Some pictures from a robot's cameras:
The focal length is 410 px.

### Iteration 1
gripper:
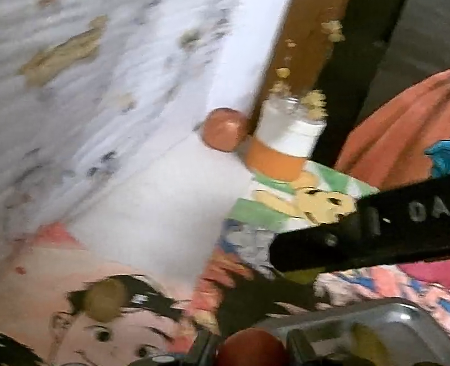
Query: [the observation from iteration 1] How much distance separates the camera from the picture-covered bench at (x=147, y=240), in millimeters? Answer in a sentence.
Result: It's about 351 millimetres away.
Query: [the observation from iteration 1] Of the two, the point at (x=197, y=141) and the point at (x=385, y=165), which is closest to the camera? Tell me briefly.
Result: the point at (x=197, y=141)

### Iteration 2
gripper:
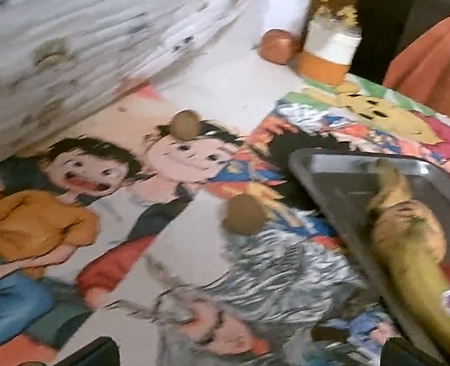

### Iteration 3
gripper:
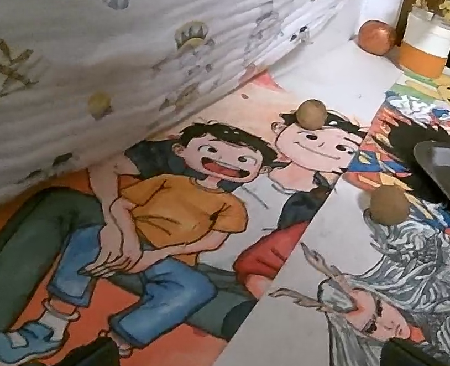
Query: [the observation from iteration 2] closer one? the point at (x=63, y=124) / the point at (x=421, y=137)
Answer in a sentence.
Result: The point at (x=63, y=124) sits closer.
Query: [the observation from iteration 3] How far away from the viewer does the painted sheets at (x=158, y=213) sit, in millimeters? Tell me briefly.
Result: 241 millimetres.

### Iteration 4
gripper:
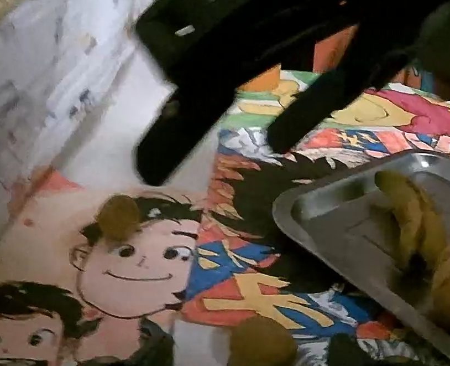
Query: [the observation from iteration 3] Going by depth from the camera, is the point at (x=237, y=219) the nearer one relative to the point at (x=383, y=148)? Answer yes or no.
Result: Yes

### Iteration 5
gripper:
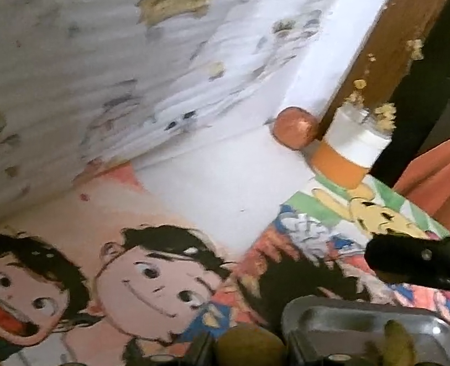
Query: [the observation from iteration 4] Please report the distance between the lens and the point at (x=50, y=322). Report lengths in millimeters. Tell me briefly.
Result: 190 millimetres, roughly.
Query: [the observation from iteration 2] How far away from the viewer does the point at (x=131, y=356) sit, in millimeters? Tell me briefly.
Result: Around 175 millimetres.
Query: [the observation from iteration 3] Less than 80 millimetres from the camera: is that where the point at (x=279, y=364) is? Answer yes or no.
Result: No
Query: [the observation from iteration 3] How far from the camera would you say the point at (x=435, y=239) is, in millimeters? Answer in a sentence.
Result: The point at (x=435, y=239) sits about 259 millimetres away.
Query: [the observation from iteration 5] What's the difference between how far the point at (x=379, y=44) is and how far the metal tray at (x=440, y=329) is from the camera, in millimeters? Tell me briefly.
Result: By about 237 millimetres.
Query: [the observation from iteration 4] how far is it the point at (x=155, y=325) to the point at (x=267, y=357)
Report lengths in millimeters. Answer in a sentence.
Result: It comes to 64 millimetres.
